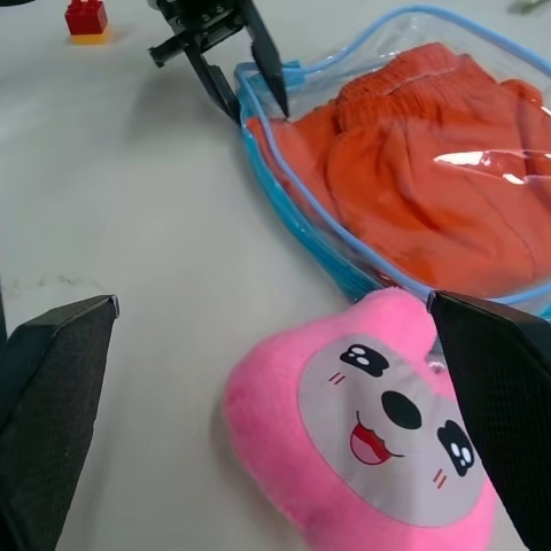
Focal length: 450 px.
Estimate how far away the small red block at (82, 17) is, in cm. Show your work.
Physical size ≈ 3.4 cm
Endpoints: (66, 17), (106, 17)
Size in pixels = 106 - 66 = 40 px
Depth = focal length * physical size / size in pixels = 450 * 3.4 / 40 = 38.2 cm
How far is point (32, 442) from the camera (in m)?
0.062
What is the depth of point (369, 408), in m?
0.141
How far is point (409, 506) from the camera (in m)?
0.123
